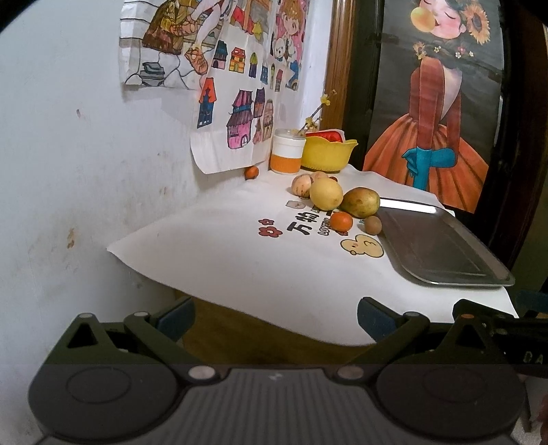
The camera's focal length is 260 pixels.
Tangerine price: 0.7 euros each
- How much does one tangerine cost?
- 0.7 euros
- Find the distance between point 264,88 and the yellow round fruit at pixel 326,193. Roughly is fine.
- Somewhere around 265 mm.
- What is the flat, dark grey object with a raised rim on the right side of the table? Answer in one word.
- Tray
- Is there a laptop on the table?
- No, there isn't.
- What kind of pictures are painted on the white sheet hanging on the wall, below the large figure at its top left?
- Small colourful houses
